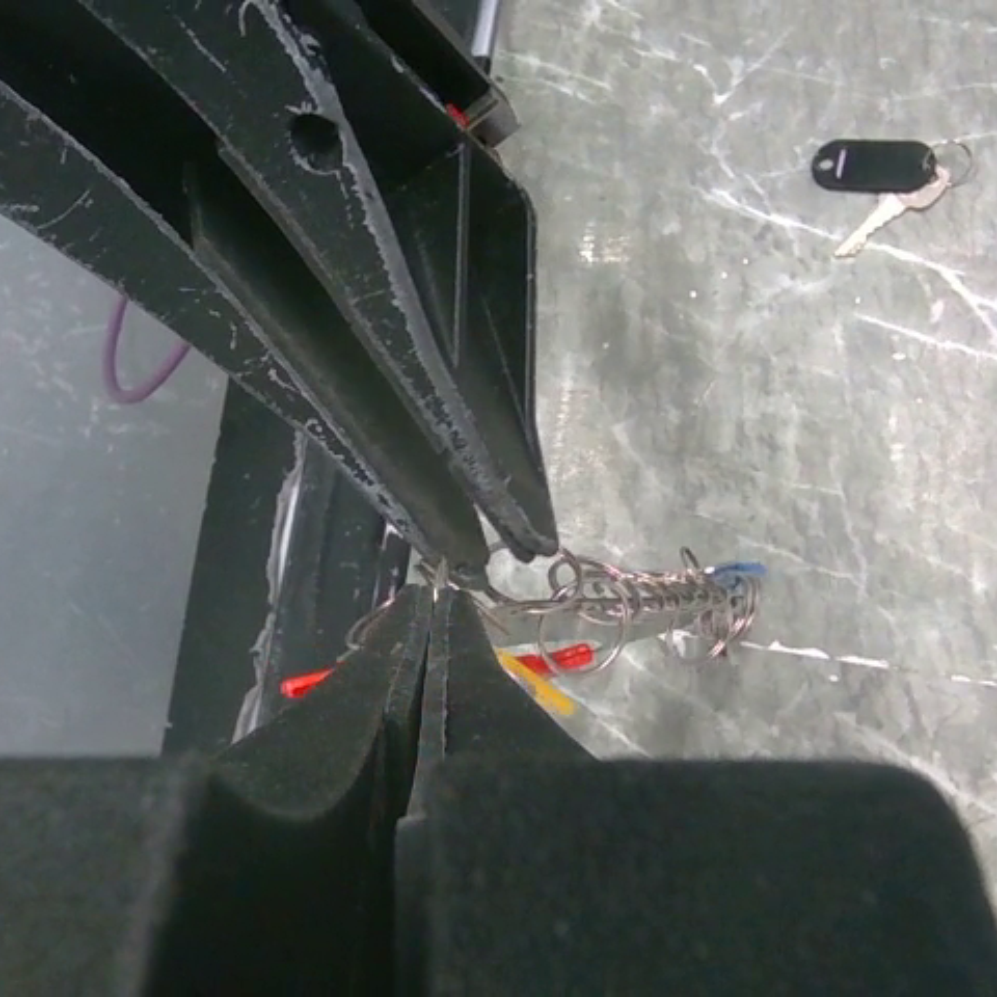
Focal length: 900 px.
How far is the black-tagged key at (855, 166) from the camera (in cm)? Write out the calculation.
Physical size ≈ 4.9 cm
Opposite edges: (811, 166), (935, 166)
Apparent size = 935 − 811 = 124 px
Depth = focal length × physical size ÷ apparent size = 900 × 4.9 ÷ 124 = 35.6 cm
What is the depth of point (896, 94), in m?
0.39
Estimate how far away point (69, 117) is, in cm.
13.9
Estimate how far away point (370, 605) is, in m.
0.44
